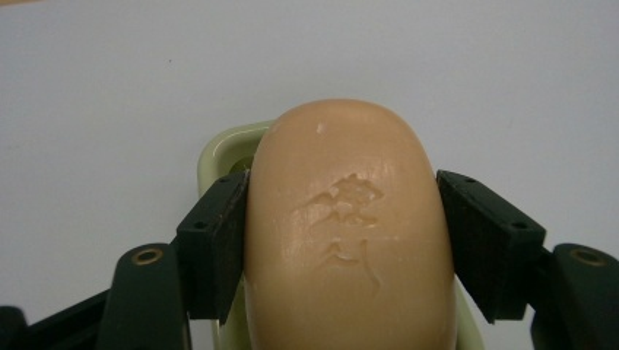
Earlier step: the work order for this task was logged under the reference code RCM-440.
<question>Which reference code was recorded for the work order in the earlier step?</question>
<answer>RCM-440</answer>
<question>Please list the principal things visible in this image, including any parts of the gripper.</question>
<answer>Soap bar, pale green dish, dark gripper fingers, white surface</answer>
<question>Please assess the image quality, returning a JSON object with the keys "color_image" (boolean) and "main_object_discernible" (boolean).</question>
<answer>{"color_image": true, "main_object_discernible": true}</answer>
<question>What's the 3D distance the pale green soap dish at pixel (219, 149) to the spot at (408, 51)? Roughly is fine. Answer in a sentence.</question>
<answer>My estimate is 6 inches.</answer>
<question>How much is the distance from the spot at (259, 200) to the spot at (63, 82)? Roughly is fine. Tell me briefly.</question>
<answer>7 inches</answer>
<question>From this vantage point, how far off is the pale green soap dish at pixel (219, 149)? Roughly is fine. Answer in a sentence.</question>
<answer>The depth is 5 inches.</answer>
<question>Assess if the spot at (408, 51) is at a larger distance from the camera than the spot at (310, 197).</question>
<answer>Yes</answer>
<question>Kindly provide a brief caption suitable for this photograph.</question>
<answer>Gripper holding a bar of soap</answer>
